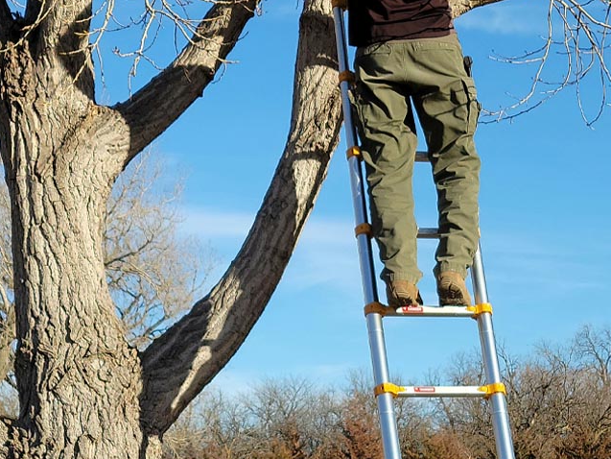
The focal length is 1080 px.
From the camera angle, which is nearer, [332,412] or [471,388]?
[471,388]

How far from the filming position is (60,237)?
17.5 ft

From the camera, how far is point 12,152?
18.2 ft

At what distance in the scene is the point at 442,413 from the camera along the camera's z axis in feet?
113

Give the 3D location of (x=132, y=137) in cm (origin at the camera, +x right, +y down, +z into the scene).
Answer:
(-91, -48, 568)

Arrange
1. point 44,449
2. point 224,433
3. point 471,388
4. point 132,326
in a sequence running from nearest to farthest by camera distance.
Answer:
point 471,388
point 44,449
point 132,326
point 224,433

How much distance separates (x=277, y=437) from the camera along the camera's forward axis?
3375 centimetres

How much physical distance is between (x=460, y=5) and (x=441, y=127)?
4.44 ft

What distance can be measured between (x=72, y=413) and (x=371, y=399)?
89.9ft

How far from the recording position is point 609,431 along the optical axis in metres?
29.1

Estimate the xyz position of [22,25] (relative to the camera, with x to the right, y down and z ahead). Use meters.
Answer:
(-1.51, -1.09, 5.73)

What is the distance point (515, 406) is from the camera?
29.4 metres

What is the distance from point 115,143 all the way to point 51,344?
3.55 ft

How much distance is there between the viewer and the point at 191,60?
5691mm

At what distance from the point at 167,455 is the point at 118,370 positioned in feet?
77.0

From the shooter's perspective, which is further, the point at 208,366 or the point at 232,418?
the point at 232,418

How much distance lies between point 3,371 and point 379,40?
24839mm

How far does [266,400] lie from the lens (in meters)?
42.4

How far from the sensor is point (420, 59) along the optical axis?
14.8 feet

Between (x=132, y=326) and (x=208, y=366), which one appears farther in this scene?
(x=132, y=326)

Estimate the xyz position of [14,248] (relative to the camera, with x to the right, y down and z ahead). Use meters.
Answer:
(-1.46, 0.09, 5.46)

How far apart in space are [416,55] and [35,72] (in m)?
2.14

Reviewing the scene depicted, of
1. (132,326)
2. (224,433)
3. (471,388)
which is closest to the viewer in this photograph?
(471,388)
